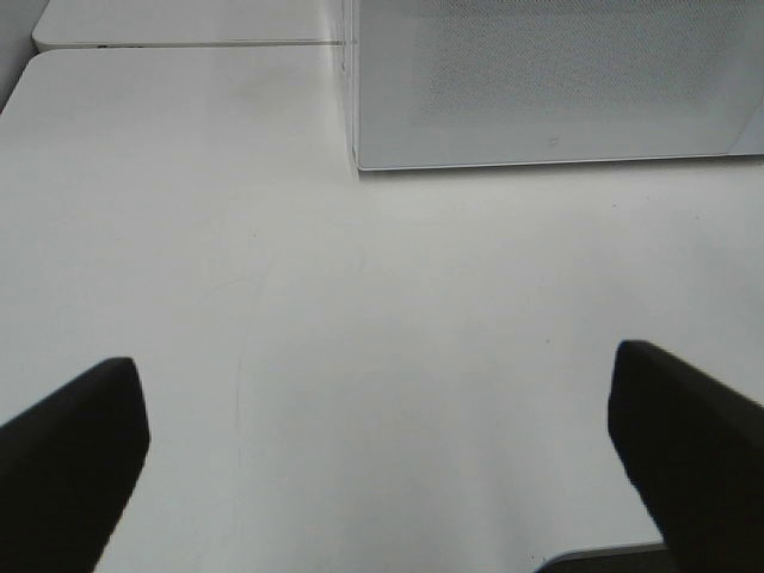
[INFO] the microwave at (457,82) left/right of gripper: right
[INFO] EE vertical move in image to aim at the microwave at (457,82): up
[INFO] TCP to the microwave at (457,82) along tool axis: 399 mm
